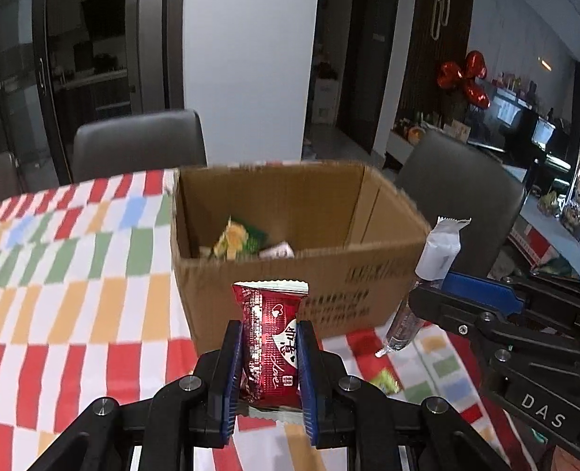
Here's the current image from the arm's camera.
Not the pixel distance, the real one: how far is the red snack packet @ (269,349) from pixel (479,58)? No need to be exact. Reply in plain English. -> The real-world distance between the red snack packet @ (269,349) and pixel (479,58) is approximately 3007 mm.
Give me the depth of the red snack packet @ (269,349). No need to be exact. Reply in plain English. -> The red snack packet @ (269,349) sits 103 mm from the camera.
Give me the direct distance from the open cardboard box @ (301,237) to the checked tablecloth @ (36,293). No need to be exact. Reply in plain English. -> The distance of the open cardboard box @ (301,237) from the checked tablecloth @ (36,293) is about 407 mm.
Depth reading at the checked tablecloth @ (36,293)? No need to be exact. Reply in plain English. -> The depth of the checked tablecloth @ (36,293) is 300 mm.
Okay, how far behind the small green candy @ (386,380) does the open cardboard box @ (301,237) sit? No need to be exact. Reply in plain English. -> From the viewpoint, the open cardboard box @ (301,237) is farther than the small green candy @ (386,380) by approximately 122 mm.
